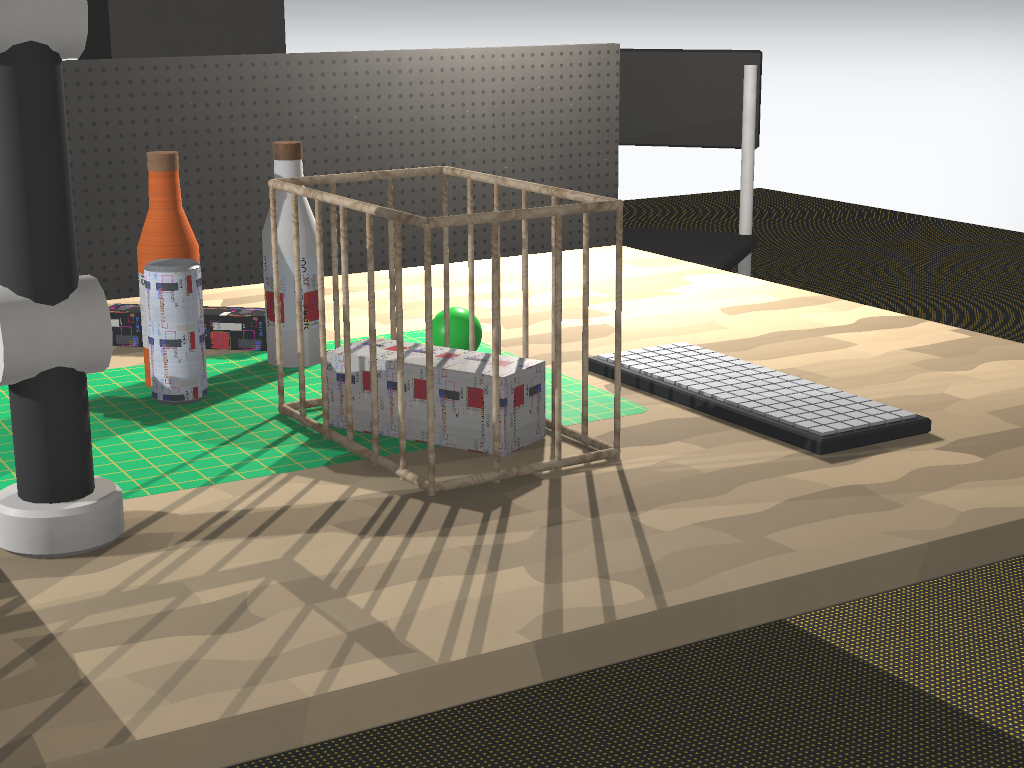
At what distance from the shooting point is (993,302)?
4989 mm

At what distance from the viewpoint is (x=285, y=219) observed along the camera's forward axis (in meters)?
1.63

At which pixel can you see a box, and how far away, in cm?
(452,395), 136.0 cm

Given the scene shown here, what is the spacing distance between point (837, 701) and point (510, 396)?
1124mm

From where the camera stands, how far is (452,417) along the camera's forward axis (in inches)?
53.74

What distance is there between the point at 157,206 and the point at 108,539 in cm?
49.5

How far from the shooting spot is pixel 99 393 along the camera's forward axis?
1559 mm

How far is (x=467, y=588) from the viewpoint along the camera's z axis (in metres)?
1.06

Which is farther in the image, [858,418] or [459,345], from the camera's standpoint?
[459,345]

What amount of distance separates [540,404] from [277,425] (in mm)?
246

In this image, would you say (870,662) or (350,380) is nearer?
(350,380)

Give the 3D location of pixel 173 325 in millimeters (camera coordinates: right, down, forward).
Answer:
(-319, -55, 1493)

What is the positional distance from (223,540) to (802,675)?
4.569ft

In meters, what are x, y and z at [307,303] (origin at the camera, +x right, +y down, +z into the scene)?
(-0.213, -0.084, 1.648)

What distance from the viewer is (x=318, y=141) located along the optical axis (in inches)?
84.05

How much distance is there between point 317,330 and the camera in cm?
166.4

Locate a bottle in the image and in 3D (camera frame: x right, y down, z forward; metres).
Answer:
(289, 168), at (-0.228, -0.221, 1.623)

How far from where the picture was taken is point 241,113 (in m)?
2.07

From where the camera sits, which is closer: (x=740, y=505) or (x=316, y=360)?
(x=740, y=505)
